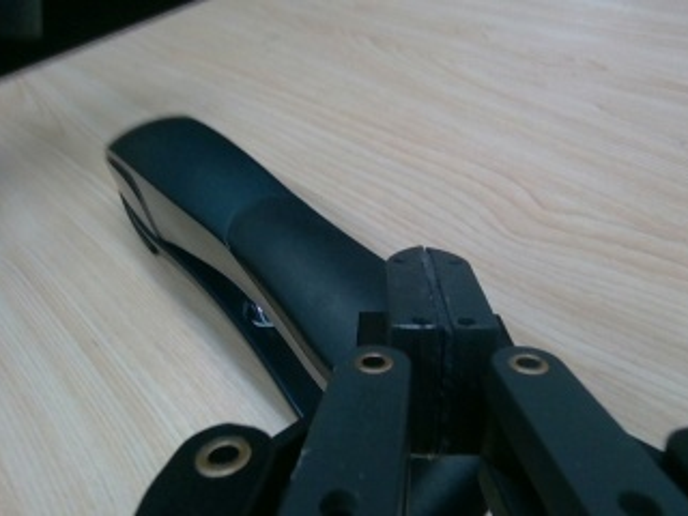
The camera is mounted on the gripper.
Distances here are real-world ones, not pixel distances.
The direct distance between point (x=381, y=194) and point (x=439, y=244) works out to 0.049 meters.
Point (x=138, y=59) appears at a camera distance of 0.425 meters.
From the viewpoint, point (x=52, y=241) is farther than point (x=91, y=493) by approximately 0.097 meters.
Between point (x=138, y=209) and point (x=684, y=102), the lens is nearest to point (x=138, y=209).
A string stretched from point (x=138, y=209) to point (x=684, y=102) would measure 0.328 meters.
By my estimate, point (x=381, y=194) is 0.258 meters from the camera.
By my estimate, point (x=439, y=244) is 0.228 meters from the camera.
